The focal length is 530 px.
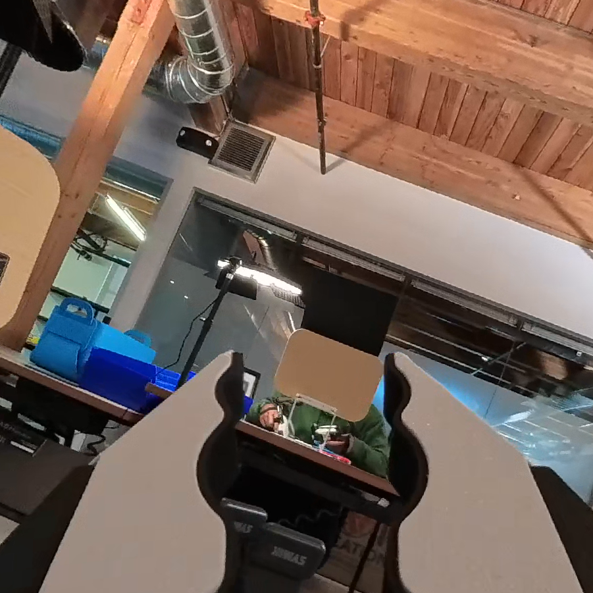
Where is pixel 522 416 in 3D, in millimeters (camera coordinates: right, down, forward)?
(1721, 930, 3852)

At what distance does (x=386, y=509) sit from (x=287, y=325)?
76.07 inches

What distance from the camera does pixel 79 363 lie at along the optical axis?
85.89 inches

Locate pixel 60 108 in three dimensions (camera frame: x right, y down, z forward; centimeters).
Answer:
(-186.6, -141.6, 471.5)

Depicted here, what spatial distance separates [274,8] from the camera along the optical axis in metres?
3.36

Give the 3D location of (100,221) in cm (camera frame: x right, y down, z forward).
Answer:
(-159.9, -55.2, 464.9)

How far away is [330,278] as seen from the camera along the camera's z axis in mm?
1732

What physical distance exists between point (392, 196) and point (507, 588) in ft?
14.48

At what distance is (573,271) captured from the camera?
4065 millimetres

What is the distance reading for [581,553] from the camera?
0.228 ft

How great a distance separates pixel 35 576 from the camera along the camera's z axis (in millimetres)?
69

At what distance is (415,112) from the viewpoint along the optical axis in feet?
13.87

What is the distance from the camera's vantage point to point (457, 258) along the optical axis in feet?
13.69

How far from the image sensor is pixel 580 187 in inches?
163.36
